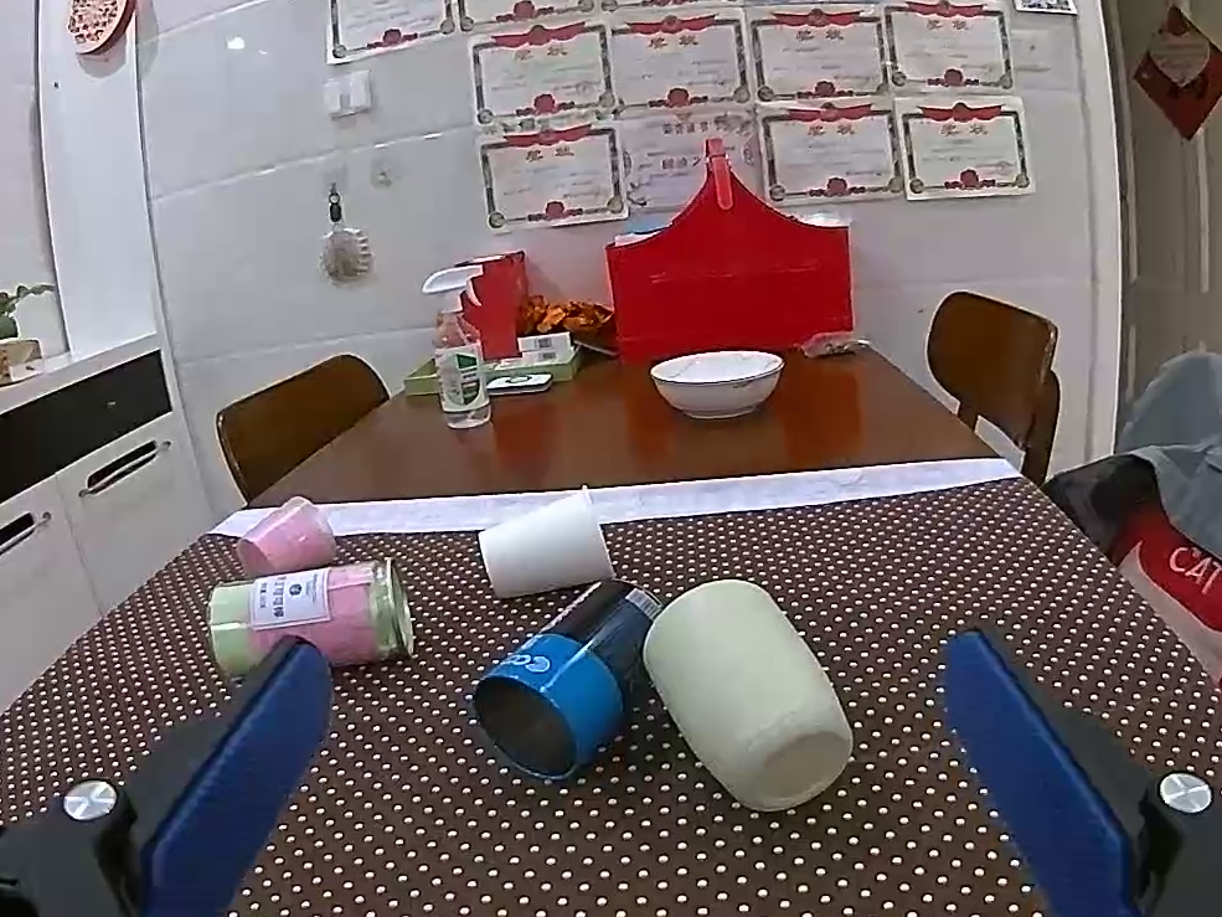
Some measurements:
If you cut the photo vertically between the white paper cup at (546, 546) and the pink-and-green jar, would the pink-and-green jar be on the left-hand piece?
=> yes
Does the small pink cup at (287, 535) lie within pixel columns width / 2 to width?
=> no
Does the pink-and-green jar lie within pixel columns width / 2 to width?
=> no
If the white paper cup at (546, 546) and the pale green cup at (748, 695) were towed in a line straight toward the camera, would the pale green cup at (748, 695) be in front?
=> yes
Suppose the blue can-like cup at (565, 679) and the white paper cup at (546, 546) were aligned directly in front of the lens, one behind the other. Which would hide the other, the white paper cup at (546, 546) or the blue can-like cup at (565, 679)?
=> the blue can-like cup
